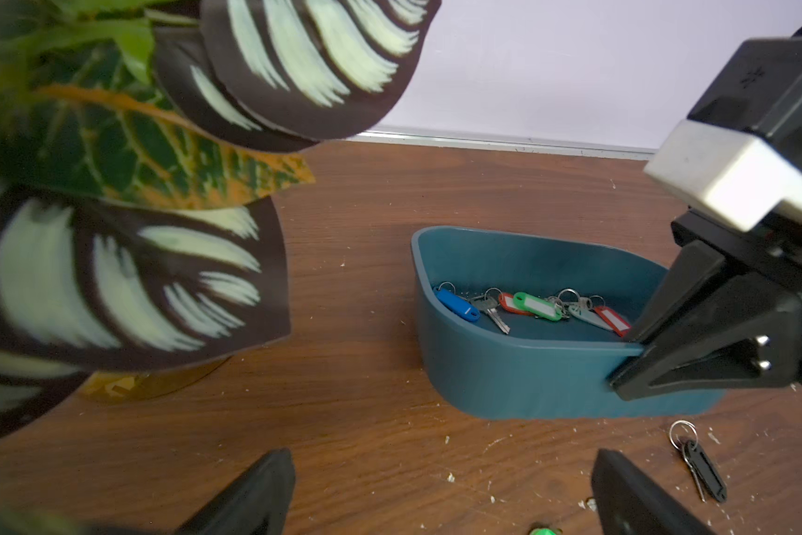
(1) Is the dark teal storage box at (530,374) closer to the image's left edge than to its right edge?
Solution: No.
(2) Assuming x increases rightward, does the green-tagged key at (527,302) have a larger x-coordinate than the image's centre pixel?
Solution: Yes.
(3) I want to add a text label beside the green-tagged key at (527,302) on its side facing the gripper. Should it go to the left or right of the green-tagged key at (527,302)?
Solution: Left.
